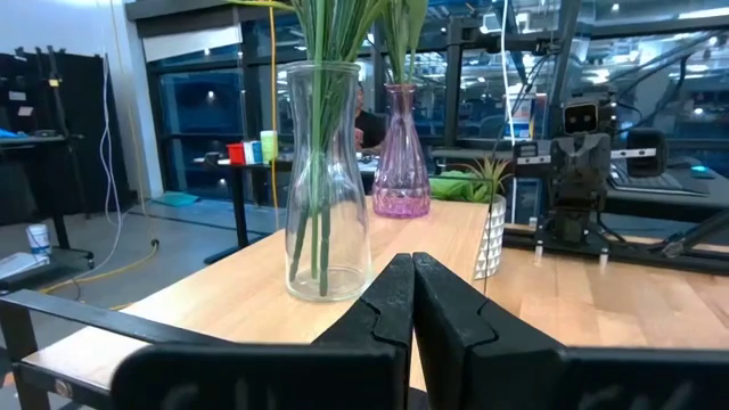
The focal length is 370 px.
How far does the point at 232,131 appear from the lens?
4.175 m

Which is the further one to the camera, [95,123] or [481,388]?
[95,123]

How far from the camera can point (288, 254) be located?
0.243m

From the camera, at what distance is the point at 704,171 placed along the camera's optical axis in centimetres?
114.3

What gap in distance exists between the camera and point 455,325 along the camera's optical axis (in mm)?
65

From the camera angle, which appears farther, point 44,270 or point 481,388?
point 44,270

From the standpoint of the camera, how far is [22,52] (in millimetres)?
3274

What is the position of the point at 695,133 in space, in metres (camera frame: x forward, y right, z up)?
(2.916, 2.620, 0.599)

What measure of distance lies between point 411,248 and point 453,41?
996mm

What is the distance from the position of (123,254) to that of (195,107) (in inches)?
78.34

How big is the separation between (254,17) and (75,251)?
2.721 meters

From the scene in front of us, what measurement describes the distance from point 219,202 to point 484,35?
3.924 m

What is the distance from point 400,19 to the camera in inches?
15.10

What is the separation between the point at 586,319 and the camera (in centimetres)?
48.0

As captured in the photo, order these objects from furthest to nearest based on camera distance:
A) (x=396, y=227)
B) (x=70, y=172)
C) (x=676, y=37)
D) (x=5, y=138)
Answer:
1. (x=70, y=172)
2. (x=676, y=37)
3. (x=5, y=138)
4. (x=396, y=227)

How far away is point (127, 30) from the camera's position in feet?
13.327

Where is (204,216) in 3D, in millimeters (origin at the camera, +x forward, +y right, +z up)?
(3894, -1730, -87)

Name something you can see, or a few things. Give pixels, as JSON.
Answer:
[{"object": "clear vase", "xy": [327, 183]}]
